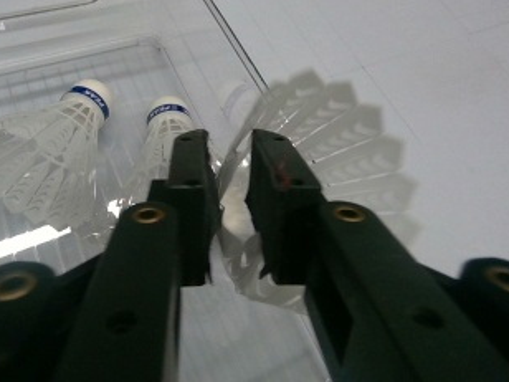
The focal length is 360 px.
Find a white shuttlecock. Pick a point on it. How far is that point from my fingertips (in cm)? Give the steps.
Where the fingertips would meet: at (226, 168), depth: about 10.8 cm
White shuttlecock: at (50, 189), depth: about 19.2 cm
Ahead = object depth - fingertip depth = 19.2 - 10.8 = 8.4 cm
Right of the fingertips: about -9.1 cm
Down from the fingertips: about 0.8 cm
Total distance = sqrt(ahead^2 + right^2 + down^2) = sqrt(8.4^2 + (-9.1)^2 + 0.8^2) = 12.4 cm
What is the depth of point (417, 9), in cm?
31.1
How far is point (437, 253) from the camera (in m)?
0.214
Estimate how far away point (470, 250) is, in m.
0.218
